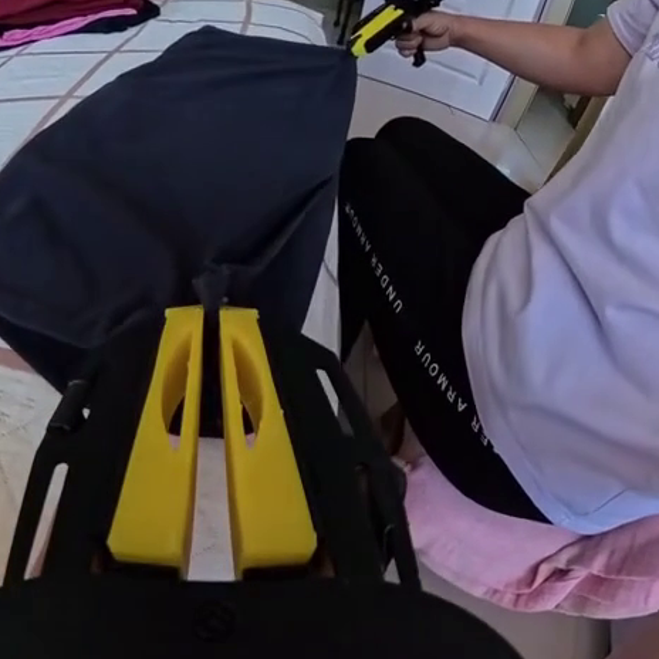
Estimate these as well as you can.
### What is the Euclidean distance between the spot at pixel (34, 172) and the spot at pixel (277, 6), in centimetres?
74.5

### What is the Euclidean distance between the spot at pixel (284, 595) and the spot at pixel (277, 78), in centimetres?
53.9

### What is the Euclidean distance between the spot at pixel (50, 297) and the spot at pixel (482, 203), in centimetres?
53.2

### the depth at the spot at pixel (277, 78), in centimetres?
45.2

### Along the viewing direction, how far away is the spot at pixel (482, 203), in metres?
0.535

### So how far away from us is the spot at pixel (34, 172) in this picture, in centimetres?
25.6

